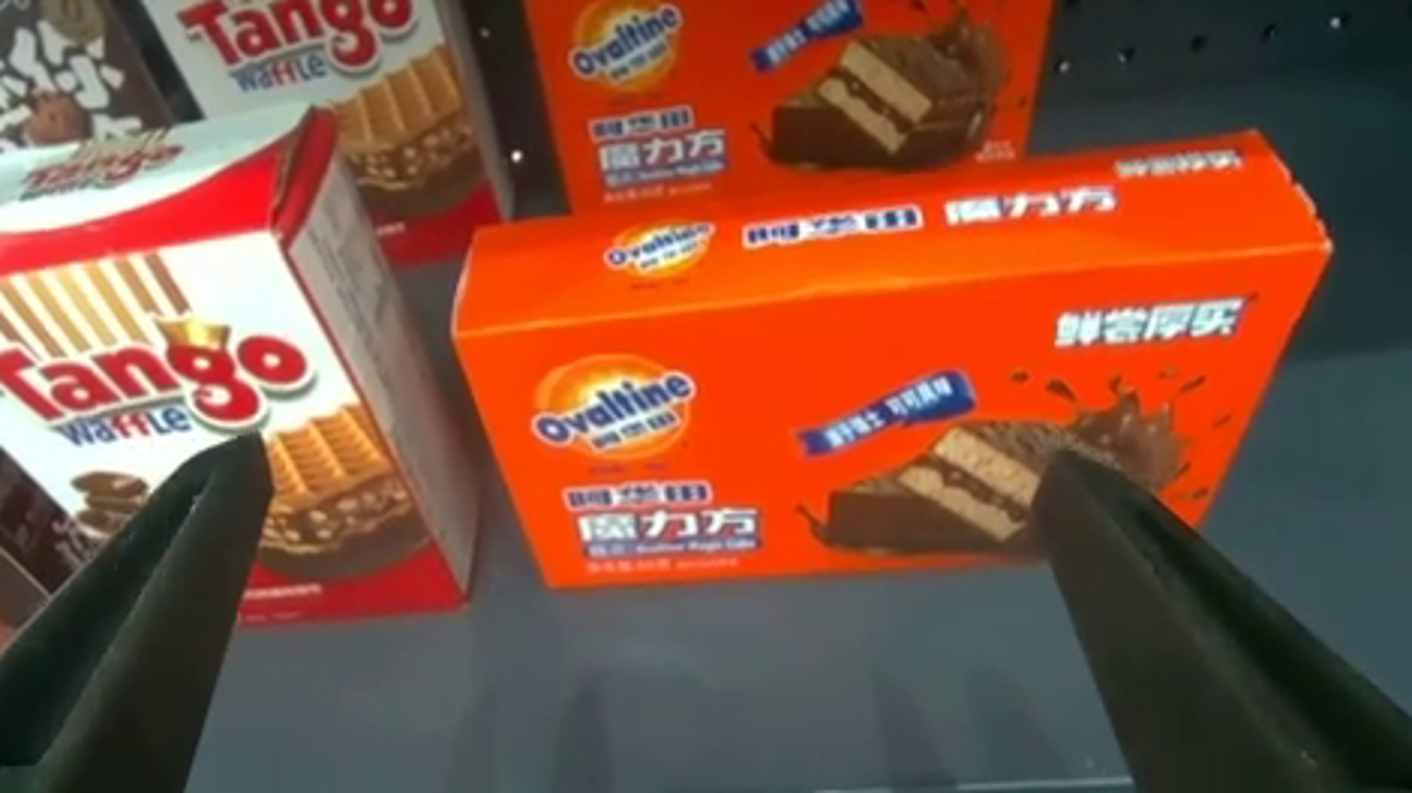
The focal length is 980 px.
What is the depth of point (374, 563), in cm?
26.8
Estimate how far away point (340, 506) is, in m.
0.250
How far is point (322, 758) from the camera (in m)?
0.266
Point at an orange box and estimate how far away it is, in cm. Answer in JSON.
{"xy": [890, 358], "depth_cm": 20.8}
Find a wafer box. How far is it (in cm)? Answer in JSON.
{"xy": [184, 373], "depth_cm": 21.5}
